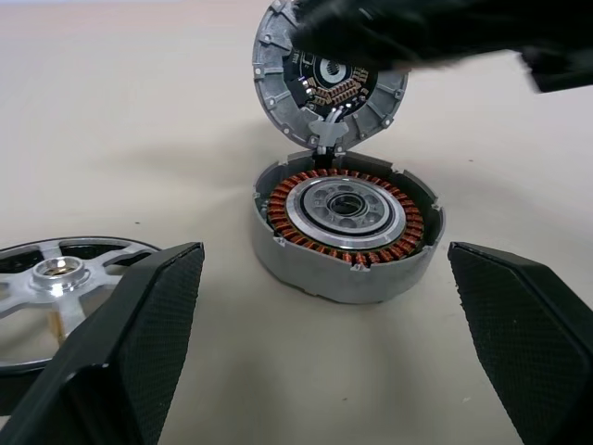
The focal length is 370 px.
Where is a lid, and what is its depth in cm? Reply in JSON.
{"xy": [324, 102], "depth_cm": 20.7}
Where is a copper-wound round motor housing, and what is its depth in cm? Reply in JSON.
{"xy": [336, 271], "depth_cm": 15.1}
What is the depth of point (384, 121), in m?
0.214
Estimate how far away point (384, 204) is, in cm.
18.4
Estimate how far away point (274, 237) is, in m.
0.159
